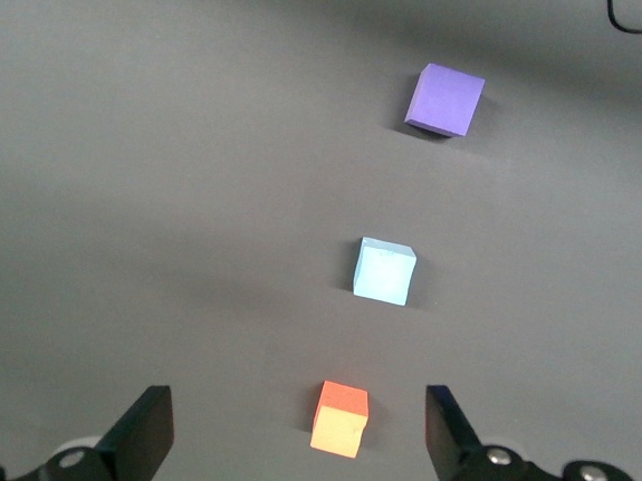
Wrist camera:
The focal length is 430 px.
(1) How far from the camera would you say pixel (x=306, y=86) is in centimetres? Number only.
Solution: 52.3
(2) From the camera, how far is pixel (x=159, y=31) in centimetres? Number only.
Solution: 52.2
(3) what depth is pixel (x=626, y=344) at
Give it in centimetres. Number only.
Solution: 55.8
